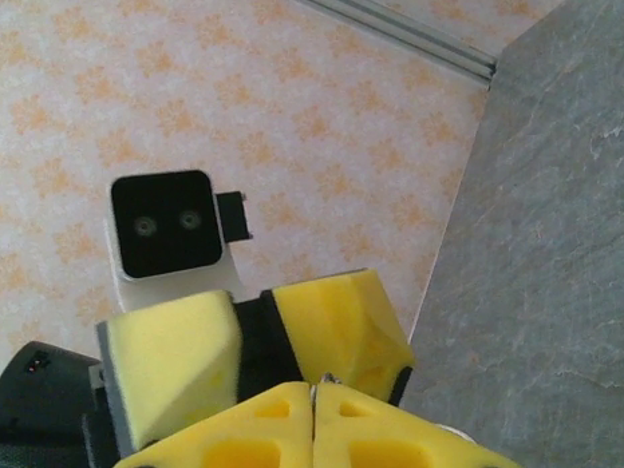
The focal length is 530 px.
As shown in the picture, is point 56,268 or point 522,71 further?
point 56,268

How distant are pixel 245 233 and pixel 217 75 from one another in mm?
582

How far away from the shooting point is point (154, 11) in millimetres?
750

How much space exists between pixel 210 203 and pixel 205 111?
1.881 feet

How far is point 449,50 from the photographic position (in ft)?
2.602

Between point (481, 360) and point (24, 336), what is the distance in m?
0.582

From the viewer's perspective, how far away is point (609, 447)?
320 mm

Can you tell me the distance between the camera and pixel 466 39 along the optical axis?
2.553 feet

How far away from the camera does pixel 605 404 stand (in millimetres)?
334

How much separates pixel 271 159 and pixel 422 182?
23.5cm

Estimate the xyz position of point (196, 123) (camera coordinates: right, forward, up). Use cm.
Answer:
(-16.7, 75.3, 16.0)

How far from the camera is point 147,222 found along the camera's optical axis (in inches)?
8.14

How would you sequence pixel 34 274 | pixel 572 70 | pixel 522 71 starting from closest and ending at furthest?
pixel 572 70, pixel 522 71, pixel 34 274

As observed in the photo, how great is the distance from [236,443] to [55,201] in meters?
0.735

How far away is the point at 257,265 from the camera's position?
75.8 cm

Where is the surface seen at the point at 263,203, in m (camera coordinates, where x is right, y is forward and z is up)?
(-0.071, 0.763, 0.044)

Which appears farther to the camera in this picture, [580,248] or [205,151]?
[205,151]

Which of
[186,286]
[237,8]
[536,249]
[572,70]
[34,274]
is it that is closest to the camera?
[186,286]

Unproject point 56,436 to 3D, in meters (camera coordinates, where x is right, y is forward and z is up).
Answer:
(-0.115, 0.239, -0.091)

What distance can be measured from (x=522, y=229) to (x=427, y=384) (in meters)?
0.206

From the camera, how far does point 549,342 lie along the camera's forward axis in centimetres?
41.0

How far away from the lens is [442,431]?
0.242 ft
